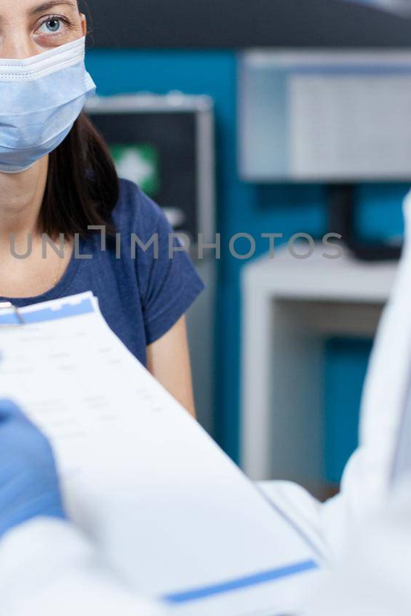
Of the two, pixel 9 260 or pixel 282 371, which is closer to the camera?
pixel 9 260

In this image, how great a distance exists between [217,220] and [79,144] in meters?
1.62

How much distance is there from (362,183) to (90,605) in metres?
2.48

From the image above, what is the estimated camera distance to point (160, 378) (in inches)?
52.3

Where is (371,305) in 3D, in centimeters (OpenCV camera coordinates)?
(40, -1, 277)

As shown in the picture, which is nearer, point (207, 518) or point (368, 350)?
point (207, 518)

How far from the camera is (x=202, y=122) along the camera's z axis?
9.17 ft

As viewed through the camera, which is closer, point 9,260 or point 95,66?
point 9,260

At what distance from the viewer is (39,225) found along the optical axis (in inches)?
51.7

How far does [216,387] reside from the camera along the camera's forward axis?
3.05 metres

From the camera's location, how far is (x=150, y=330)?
1318mm

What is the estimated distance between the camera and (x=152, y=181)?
111 inches

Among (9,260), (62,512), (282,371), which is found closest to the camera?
(62,512)

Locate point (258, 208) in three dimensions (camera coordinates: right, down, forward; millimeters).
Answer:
(140, -262, 2970)

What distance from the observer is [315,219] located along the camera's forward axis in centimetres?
295

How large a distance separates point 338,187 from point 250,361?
60 cm

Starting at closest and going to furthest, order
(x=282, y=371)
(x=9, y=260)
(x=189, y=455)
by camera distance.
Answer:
(x=189, y=455)
(x=9, y=260)
(x=282, y=371)

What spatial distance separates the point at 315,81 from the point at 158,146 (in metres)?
0.43

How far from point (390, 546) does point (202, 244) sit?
236cm

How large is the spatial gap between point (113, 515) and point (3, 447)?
3.5 inches

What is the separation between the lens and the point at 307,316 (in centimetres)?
275

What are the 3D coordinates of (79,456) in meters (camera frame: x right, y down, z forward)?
(-0.08, 0.09, 0.70)

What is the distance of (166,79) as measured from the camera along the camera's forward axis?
298cm
